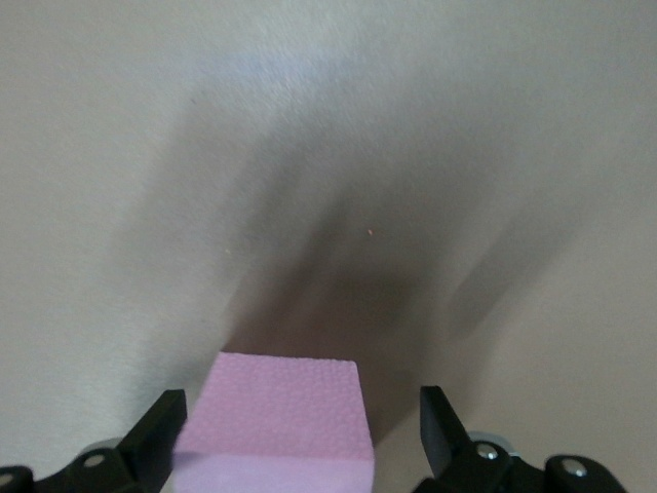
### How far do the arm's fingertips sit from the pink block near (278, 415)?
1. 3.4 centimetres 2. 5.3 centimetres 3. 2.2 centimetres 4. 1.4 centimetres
1

